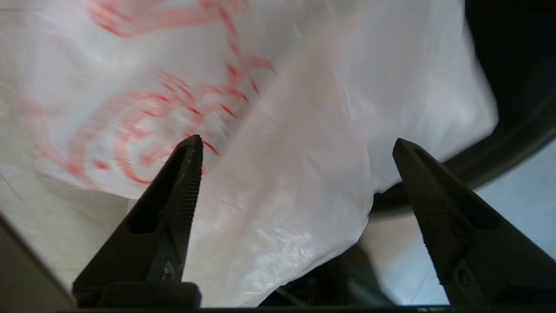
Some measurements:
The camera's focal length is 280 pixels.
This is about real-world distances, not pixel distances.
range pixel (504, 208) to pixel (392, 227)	22 cm
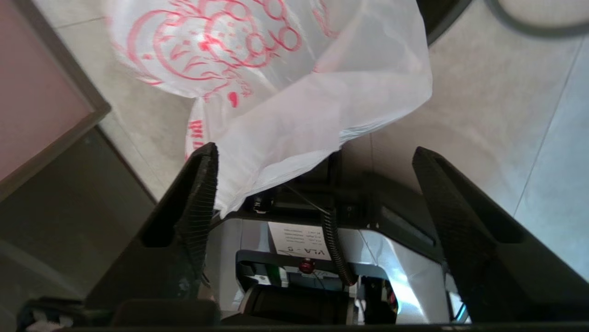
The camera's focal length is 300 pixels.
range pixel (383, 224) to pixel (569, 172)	42 cm
